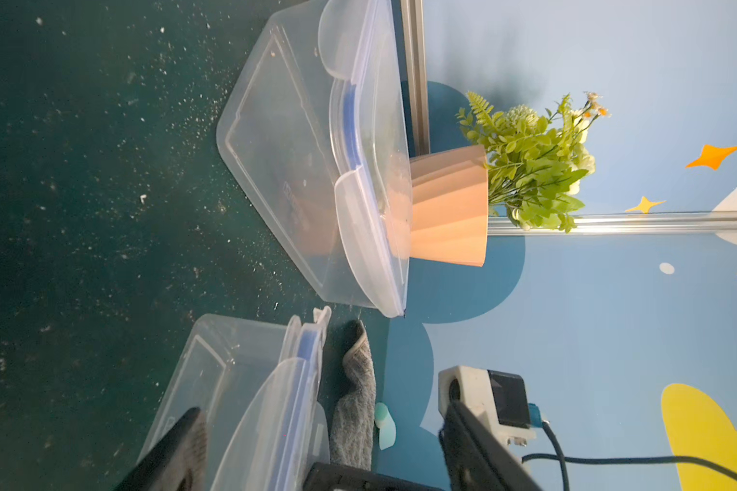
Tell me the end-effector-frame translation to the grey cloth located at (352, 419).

3.0 cm right, then 25.5 cm down, then 17.0 cm forward

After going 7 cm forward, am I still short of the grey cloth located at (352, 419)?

yes

